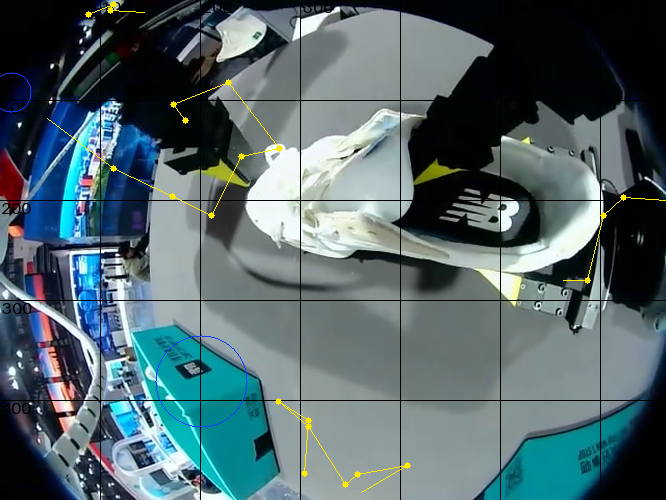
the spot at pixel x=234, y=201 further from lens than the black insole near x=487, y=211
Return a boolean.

True

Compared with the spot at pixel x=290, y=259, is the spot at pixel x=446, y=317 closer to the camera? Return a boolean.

True

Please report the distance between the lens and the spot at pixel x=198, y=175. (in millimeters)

The camera is 383 mm from the spot at pixel x=198, y=175.

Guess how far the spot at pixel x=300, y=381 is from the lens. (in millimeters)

The depth is 264 mm.

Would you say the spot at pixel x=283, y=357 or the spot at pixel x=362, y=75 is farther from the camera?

The spot at pixel x=283, y=357, it's more distant.

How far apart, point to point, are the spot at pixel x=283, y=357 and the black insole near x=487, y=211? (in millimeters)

They're about 284 mm apart.

